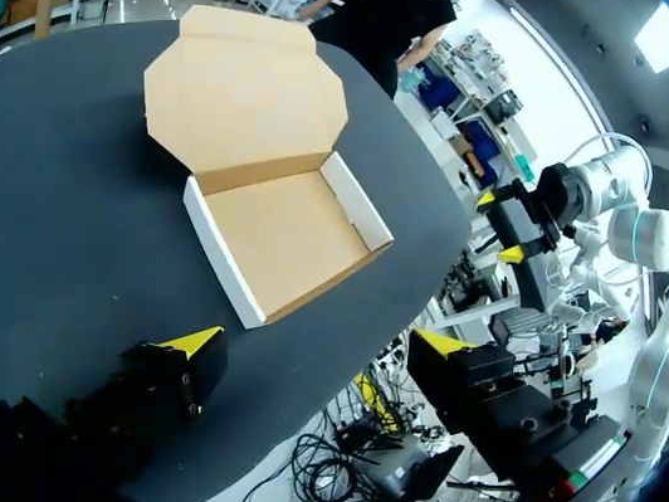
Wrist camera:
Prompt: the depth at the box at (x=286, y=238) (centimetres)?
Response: 27.9 cm

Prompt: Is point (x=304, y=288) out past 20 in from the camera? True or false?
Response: false

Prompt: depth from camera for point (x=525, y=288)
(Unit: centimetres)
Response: 110.0 cm

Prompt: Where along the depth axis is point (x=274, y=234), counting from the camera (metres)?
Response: 0.272 m

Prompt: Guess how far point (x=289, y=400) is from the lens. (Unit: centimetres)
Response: 21.6 cm

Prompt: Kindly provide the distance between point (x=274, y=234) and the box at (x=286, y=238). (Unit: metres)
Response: 0.013 m

